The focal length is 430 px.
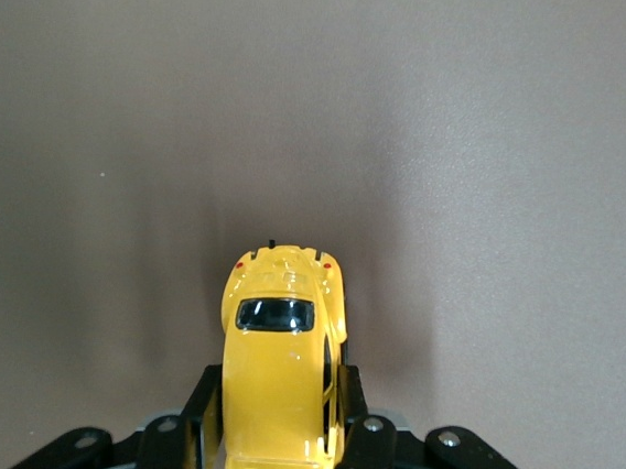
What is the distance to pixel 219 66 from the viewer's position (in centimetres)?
16.4

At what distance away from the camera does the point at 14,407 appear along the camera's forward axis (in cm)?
18.4

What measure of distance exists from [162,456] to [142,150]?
11.6cm

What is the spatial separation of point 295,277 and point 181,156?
0.069 meters

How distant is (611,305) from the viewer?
0.514ft

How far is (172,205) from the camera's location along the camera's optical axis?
17.0 centimetres

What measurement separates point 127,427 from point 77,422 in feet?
0.074

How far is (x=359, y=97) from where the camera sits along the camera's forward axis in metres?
0.159

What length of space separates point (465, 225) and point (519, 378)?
0.202 ft

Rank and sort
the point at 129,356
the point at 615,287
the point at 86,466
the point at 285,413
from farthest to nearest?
the point at 129,356, the point at 615,287, the point at 285,413, the point at 86,466

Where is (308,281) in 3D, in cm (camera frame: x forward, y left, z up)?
(14.3, 0.2, -1.6)

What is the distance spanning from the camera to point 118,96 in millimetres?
168

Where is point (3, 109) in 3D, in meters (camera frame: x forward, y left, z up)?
(0.174, 0.129, 0.052)

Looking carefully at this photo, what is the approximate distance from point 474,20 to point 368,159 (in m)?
0.063

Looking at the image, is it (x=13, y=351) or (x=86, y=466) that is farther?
(x=13, y=351)

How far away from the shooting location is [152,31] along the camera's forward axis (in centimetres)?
16.5

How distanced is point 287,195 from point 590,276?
0.380ft

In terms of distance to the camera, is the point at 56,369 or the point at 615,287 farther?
the point at 56,369

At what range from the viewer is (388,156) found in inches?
6.30

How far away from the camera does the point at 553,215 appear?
0.512ft

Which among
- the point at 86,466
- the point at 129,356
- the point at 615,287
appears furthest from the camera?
the point at 129,356

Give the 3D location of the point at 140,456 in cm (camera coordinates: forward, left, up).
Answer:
(9.9, 4.0, -5.2)
